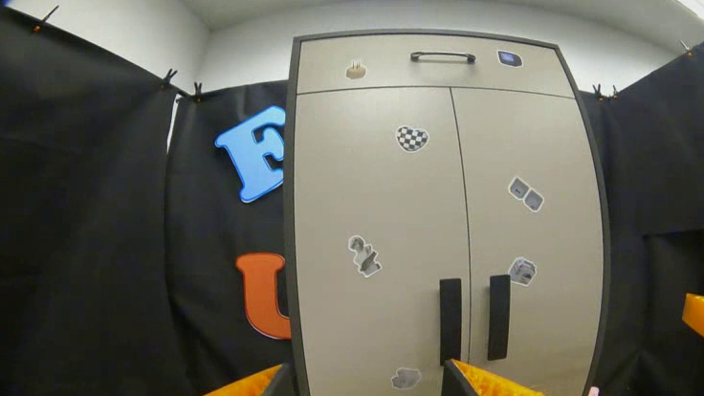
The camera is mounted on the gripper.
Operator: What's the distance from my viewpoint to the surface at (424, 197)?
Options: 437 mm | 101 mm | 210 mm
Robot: 437 mm
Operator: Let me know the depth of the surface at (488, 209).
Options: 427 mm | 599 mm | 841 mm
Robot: 427 mm
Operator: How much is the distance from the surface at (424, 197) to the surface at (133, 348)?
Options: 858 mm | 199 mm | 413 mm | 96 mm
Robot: 858 mm
